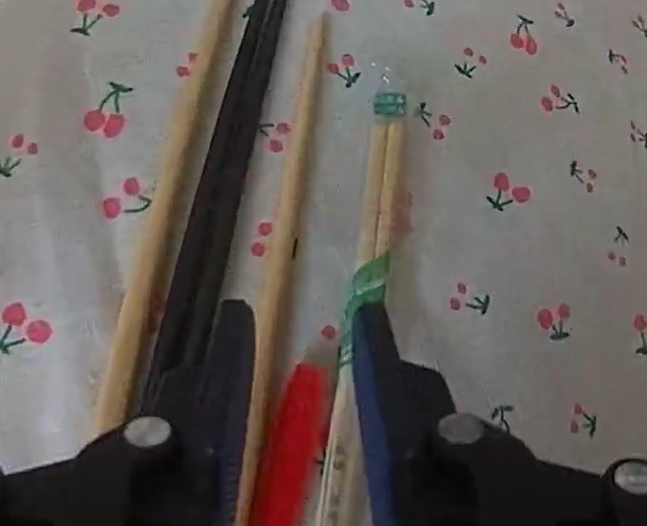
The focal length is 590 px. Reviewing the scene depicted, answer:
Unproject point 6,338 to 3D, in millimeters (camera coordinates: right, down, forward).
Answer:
(-82, 22, 136)

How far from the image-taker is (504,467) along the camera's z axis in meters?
0.077

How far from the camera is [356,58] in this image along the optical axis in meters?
0.179

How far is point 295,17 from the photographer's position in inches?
6.97

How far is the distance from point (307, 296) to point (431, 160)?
0.059 metres

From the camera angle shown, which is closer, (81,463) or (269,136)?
(81,463)

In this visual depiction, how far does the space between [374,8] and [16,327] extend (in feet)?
0.496

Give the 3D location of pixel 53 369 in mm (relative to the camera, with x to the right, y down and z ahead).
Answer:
(-68, 29, 137)

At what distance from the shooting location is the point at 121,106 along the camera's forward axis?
0.513ft

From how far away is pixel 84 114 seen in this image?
6.03 inches

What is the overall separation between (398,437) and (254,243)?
8.5 cm

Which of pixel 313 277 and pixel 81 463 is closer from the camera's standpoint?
pixel 81 463

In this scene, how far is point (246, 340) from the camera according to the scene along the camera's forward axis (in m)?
0.110

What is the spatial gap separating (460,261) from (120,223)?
9.8 centimetres

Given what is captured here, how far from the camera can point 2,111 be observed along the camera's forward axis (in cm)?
14.6

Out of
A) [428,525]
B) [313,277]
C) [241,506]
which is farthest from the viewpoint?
[313,277]

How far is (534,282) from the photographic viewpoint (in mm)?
178

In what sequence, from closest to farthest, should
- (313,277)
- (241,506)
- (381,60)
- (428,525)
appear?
(428,525) < (241,506) < (313,277) < (381,60)

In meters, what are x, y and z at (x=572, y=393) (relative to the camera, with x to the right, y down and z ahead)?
(0.079, 0.044, 0.173)

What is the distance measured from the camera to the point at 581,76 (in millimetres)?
203

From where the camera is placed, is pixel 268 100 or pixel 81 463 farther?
pixel 268 100

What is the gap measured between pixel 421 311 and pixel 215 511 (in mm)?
103

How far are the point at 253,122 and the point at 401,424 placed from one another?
4.11 inches
